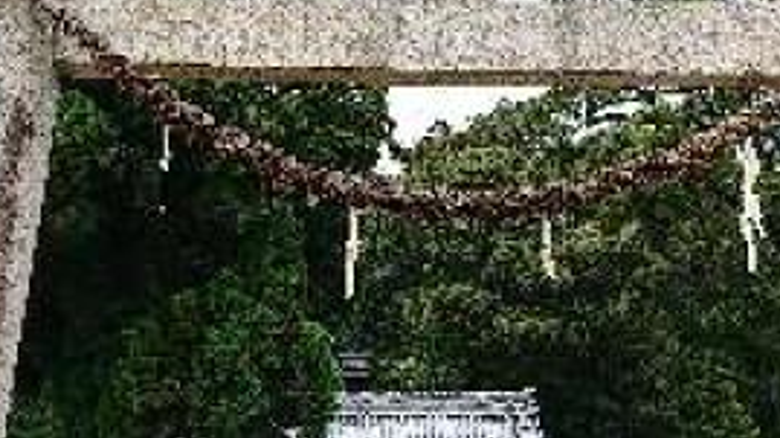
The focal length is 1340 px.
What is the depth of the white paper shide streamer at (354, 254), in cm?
595.3
